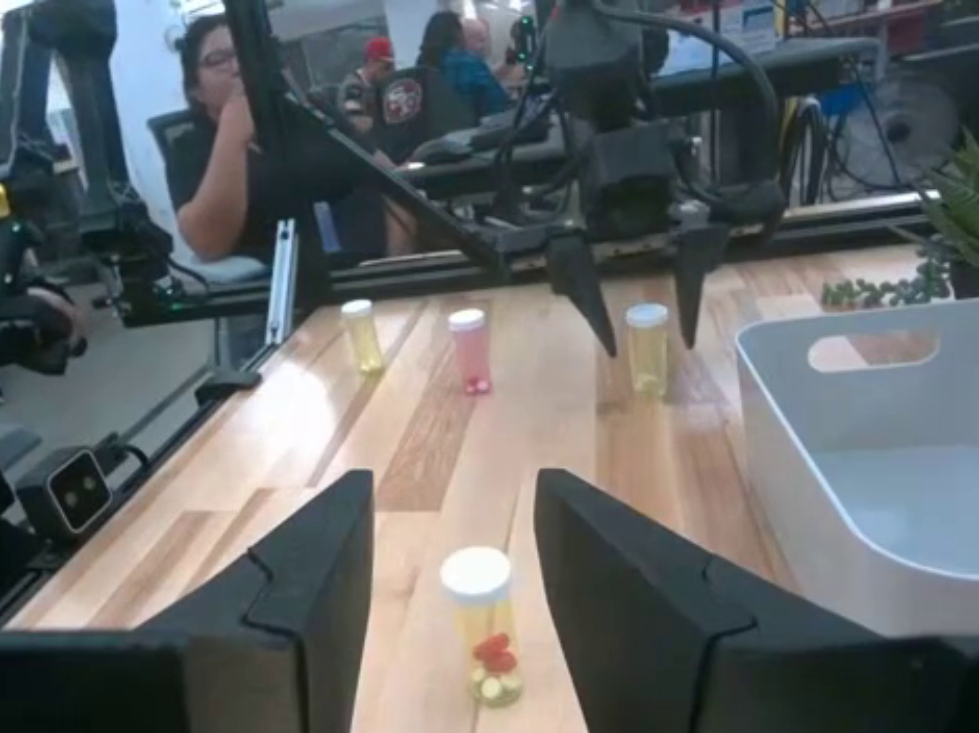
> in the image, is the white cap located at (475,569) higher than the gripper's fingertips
no
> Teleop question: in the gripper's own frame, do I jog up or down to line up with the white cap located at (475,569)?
down
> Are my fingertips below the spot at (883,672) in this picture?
no
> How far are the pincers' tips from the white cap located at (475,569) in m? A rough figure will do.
around 0.16 meters
